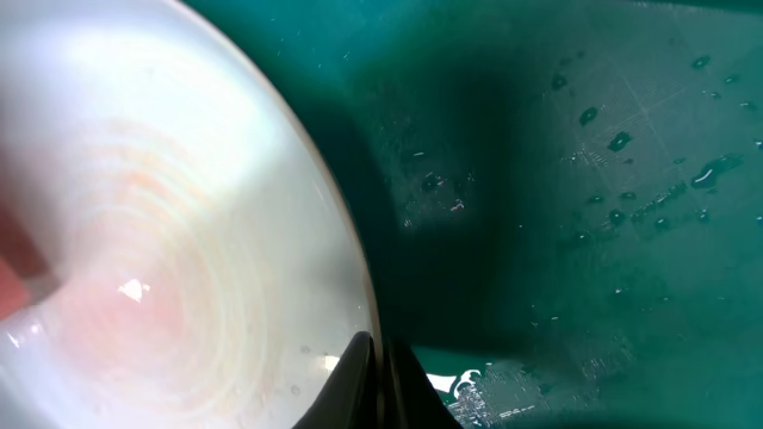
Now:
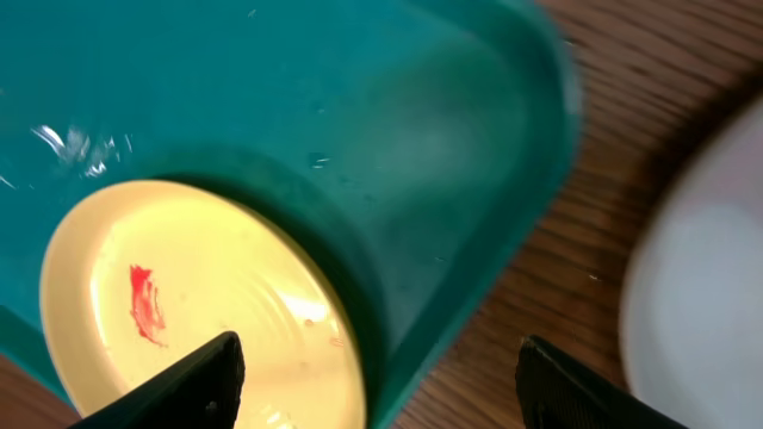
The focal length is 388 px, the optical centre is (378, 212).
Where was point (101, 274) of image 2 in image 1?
out of view
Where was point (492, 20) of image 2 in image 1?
out of view
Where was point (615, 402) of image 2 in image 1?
on the gripper
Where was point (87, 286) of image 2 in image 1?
out of view
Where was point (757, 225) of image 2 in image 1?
out of view
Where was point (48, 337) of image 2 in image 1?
out of view
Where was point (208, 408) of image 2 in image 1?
on the gripper
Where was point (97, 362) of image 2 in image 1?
out of view
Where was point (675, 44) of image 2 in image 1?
out of view
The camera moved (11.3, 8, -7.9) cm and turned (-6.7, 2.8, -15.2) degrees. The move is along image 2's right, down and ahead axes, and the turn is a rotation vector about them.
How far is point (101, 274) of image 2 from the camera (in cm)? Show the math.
In image 1: out of view, so can't triangulate
Depth ≈ 21.2 cm
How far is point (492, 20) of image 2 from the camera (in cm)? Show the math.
In image 1: out of view, so can't triangulate
Depth ≈ 13.3 cm
